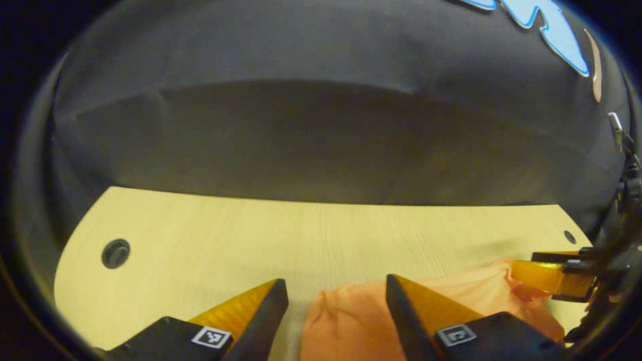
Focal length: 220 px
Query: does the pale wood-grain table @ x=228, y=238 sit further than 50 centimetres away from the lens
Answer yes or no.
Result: no
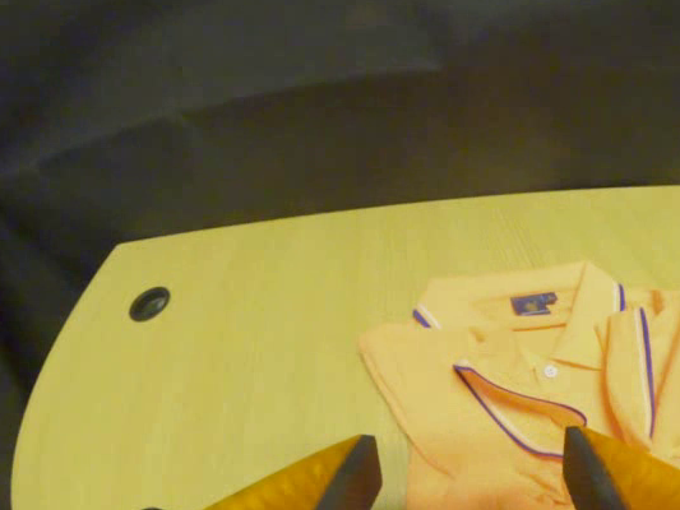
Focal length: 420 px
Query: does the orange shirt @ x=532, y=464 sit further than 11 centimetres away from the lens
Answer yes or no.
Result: yes
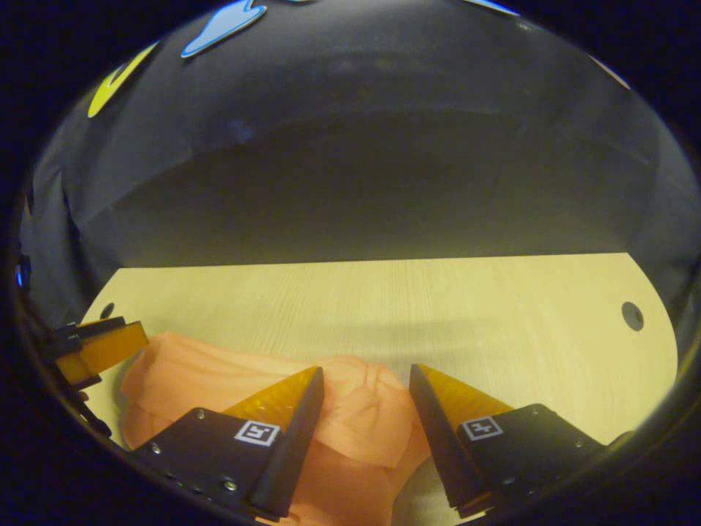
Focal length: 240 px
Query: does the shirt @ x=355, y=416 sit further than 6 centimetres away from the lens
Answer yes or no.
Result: yes
